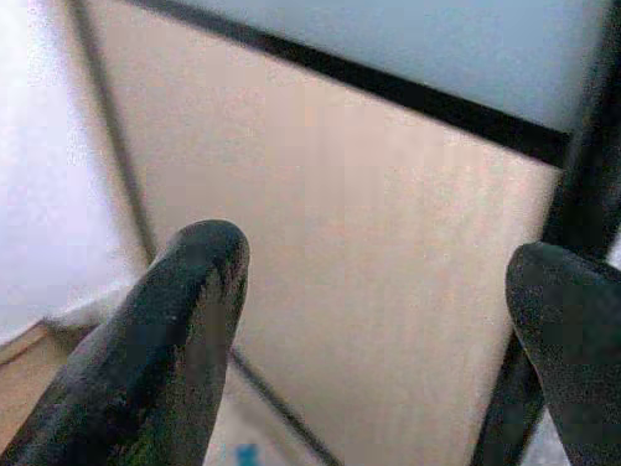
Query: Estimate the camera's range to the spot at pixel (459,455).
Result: 44.9 centimetres
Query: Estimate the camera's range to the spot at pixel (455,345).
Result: 38.5 centimetres
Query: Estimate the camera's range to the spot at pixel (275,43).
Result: 39.9 centimetres
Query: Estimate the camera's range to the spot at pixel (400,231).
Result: 37.5 centimetres
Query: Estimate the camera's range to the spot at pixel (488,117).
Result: 27.7 centimetres
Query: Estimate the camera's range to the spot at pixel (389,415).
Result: 51.7 centimetres
